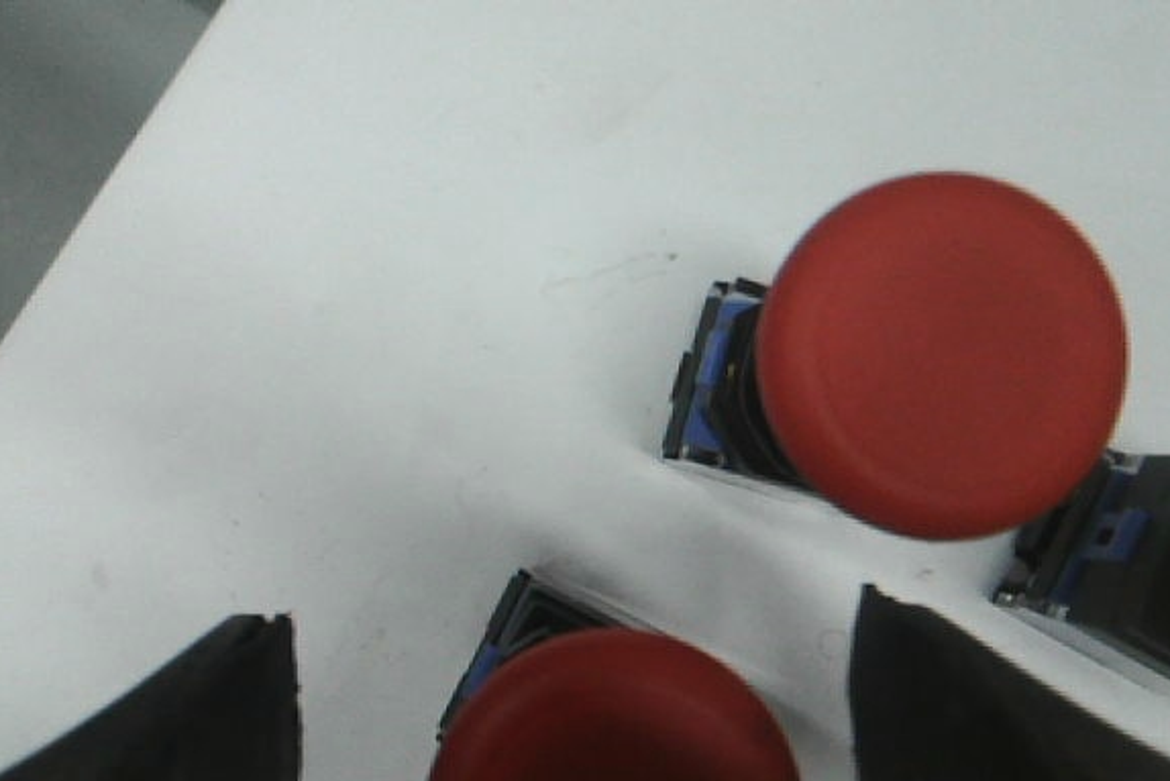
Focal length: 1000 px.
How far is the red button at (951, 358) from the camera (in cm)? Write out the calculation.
Physical span ≈ 3.8 cm
Edges: (780, 273), (1108, 437)
Span in the image = sqrt((1108 - 780)^2 + (437 - 273)^2) = 367 px
Depth = focal length * physical span / span in the image = 1000 * 3.8 / 367 = 10.4 cm
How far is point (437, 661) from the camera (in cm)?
17.2
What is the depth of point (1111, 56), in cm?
18.4
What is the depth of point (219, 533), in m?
0.172
